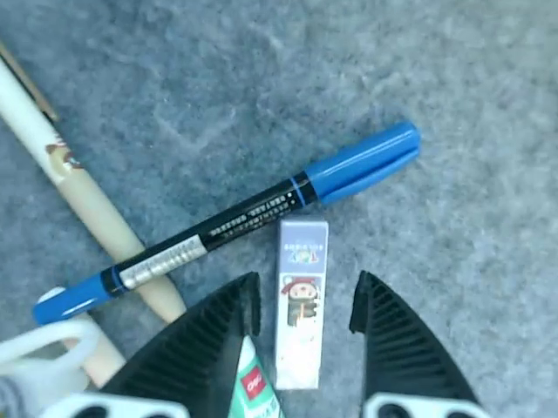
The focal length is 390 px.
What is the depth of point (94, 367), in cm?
14.4
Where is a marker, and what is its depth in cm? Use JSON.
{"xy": [254, 219], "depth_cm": 13.3}
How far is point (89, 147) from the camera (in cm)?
14.3
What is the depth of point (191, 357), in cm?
9.0
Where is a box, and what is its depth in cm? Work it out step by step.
Position in the image: (301, 326)
Edges: (296, 389), (304, 220)
Apparent span = sqrt((304 - 296)^2 + (389 - 220)^2) = 169 px
Actual span ≈ 6.1 cm
Depth = focal length * actual span / apparent span = 390 * 6.1 / 169 = 14.1 cm
